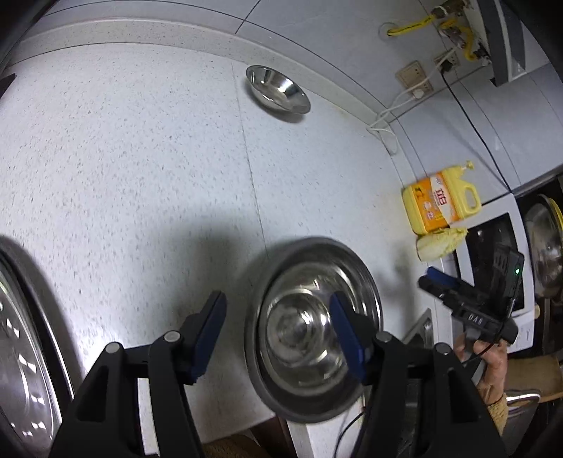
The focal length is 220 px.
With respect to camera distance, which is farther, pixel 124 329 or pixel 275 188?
pixel 275 188

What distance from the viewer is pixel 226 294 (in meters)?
0.19

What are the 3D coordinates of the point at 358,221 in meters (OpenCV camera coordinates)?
(0.133, -0.026, 0.346)

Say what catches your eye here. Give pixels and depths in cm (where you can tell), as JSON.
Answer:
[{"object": "small steel bowl", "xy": [277, 90], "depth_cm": 33.4}, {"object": "speckled counter", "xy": [140, 158], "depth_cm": 17.2}, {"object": "pot", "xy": [545, 242]}, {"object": "large steel plate", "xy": [25, 352]}, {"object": "yellow detergent jug", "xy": [439, 204], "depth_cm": 43.0}]

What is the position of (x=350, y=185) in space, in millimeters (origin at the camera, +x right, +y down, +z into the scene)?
(130, -93, 370)

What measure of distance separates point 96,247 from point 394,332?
437 mm

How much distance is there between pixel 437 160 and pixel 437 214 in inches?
7.32

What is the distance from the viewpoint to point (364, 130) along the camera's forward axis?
0.53 m

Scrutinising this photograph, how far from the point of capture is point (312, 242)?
0.624 ft

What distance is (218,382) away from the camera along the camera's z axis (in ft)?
0.50

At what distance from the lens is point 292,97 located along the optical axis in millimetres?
340

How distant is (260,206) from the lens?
0.782ft

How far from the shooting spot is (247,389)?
0.16 meters

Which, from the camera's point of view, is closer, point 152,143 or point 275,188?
point 152,143

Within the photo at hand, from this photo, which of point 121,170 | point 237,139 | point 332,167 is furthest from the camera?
point 332,167

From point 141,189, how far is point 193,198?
0.05m

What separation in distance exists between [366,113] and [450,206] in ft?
1.16

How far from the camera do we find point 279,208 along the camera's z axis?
0.25 meters
